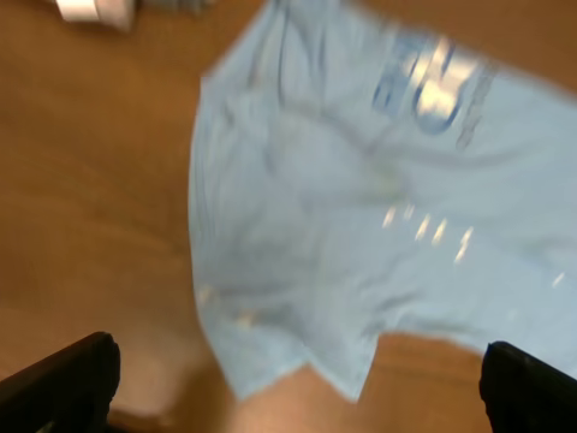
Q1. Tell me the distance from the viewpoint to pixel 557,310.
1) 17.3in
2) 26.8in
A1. 1)

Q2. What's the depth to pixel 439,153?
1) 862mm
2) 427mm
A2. 2)

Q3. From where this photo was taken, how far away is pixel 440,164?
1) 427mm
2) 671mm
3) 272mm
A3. 1)

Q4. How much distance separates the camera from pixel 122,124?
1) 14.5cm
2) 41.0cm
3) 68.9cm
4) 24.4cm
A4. 2)

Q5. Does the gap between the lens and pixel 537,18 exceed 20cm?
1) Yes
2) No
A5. 1)

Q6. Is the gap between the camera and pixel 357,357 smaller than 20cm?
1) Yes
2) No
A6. 2)

